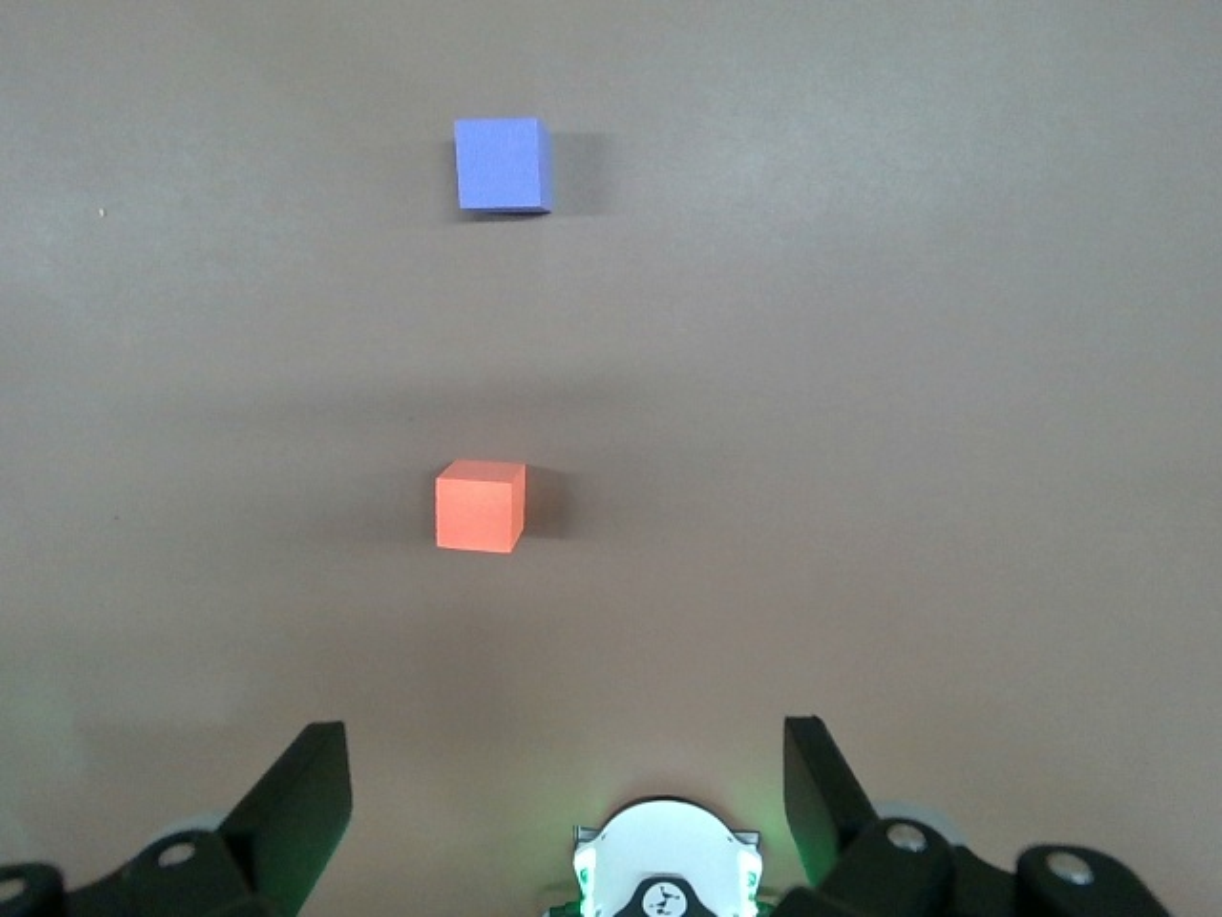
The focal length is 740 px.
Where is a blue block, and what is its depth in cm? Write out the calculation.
Position in the image: (503, 151)
Edges: (503, 119), (503, 211)
Span in the image = 211 − 119 = 92 px
Actual span ≈ 6.2 cm
Depth = focal length × actual span ÷ span in the image = 740 × 6.2 ÷ 92 = 49.9 cm
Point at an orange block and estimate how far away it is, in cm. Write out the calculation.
Position in the image: (482, 495)
Edges: (480, 461), (480, 551)
Span in the image = 551 − 461 = 90 px
Actual span ≈ 7.7 cm
Depth = focal length × actual span ÷ span in the image = 740 × 7.7 ÷ 90 = 63.3 cm
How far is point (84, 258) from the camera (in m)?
0.627
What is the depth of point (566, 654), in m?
0.700
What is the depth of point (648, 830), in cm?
70.4
